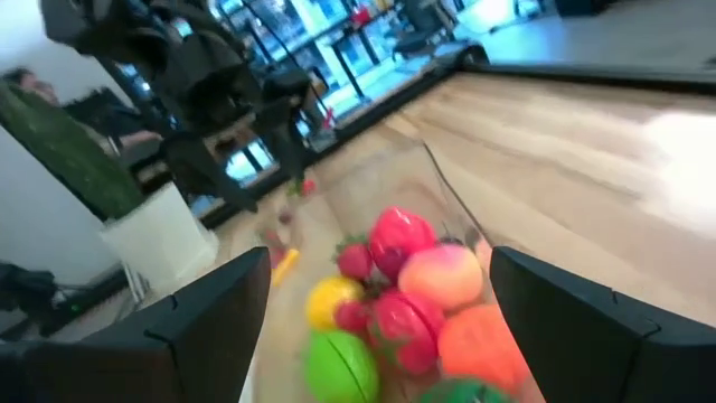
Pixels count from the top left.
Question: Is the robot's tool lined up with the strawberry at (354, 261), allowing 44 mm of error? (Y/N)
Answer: N

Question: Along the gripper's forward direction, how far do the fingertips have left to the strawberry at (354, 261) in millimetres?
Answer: 182 mm

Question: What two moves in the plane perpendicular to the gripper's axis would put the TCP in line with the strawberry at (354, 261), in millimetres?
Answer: left 13 mm, down 104 mm

